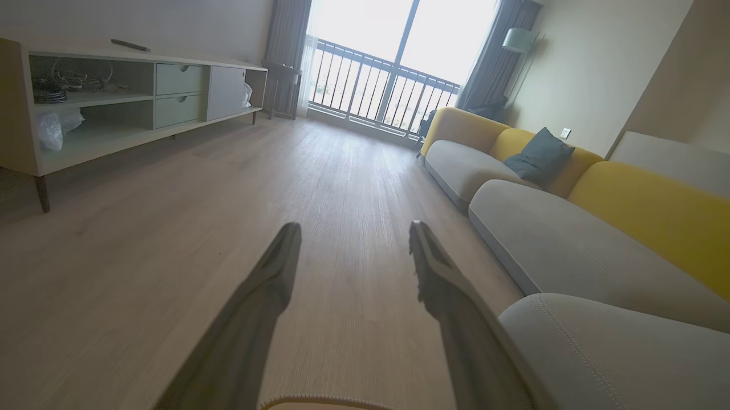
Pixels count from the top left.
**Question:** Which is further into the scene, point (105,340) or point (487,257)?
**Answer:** point (487,257)

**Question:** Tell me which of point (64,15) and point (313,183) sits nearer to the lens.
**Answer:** point (64,15)

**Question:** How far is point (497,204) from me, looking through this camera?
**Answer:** 1.466 metres

